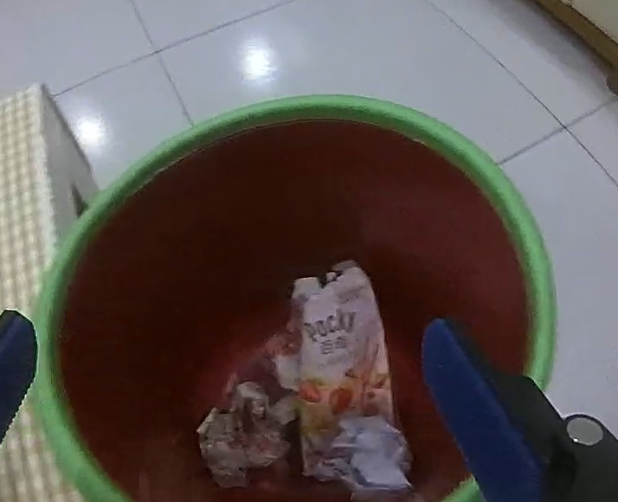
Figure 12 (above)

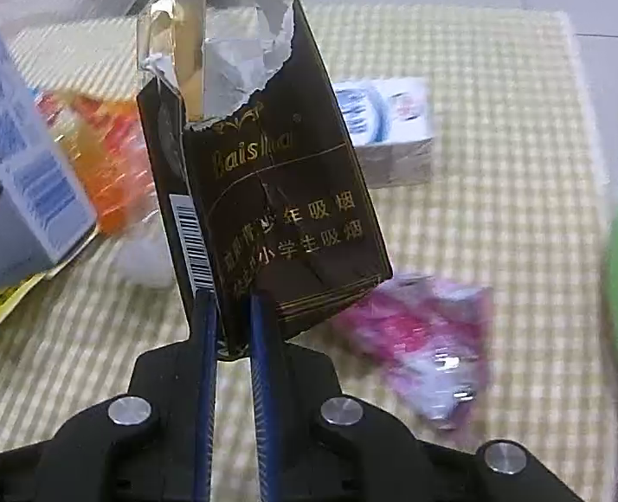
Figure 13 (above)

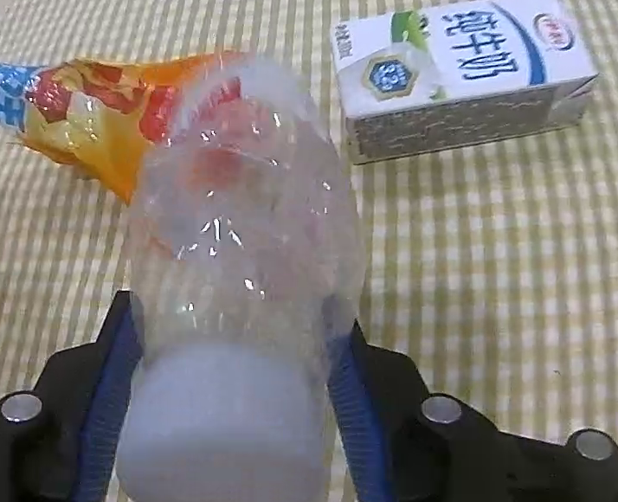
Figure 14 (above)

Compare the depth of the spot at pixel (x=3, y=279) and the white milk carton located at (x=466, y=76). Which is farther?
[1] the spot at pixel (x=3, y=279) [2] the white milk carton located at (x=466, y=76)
1
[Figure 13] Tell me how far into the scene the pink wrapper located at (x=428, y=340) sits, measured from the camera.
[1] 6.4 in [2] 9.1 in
2
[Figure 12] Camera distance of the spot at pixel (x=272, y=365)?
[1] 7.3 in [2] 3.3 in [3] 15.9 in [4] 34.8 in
3
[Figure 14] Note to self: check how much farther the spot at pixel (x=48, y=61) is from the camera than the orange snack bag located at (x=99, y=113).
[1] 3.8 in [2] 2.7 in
1
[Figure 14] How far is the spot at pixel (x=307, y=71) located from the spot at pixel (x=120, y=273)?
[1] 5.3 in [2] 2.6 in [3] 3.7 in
1
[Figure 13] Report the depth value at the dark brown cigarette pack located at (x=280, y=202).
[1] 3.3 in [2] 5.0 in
2
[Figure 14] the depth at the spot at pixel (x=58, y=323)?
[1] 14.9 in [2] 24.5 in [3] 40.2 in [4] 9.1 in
4
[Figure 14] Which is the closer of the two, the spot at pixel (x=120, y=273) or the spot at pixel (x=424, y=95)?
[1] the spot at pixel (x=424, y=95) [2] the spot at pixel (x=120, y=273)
1
